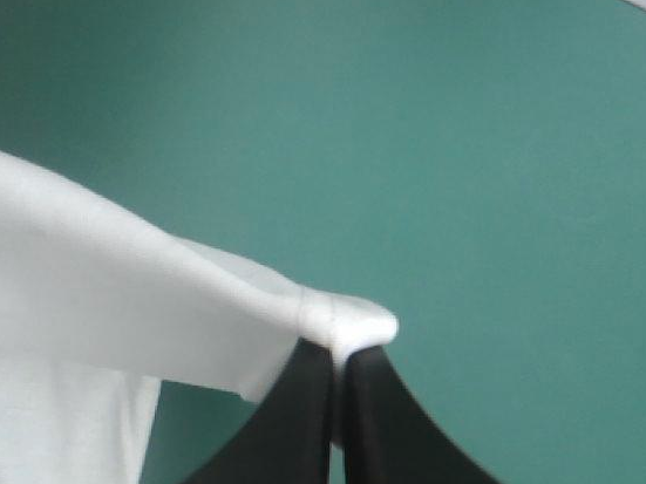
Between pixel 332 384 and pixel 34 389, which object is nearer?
pixel 332 384

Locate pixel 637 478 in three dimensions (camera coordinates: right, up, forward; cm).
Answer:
(15.8, -11.9, 29.4)

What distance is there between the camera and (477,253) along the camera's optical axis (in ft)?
0.988

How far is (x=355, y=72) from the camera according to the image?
1.004 ft

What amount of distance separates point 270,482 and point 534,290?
0.856 ft

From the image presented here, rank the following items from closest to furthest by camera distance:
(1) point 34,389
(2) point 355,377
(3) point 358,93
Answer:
(2) point 355,377 < (1) point 34,389 < (3) point 358,93

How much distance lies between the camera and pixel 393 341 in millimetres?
285

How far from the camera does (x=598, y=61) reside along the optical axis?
335 mm

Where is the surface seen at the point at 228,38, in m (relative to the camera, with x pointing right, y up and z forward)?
(-0.049, 0.105, 0.296)

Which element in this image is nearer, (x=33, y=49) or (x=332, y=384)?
(x=332, y=384)

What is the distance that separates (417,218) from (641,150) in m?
0.143

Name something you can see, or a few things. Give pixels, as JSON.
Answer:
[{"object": "T-shirt", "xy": [135, 309]}]

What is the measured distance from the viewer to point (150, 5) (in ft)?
0.953

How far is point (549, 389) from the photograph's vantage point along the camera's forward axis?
0.295 meters

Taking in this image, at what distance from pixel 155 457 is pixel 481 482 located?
218mm

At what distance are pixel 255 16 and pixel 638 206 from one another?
23.4 centimetres

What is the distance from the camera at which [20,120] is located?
269mm

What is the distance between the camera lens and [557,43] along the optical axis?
1.091ft
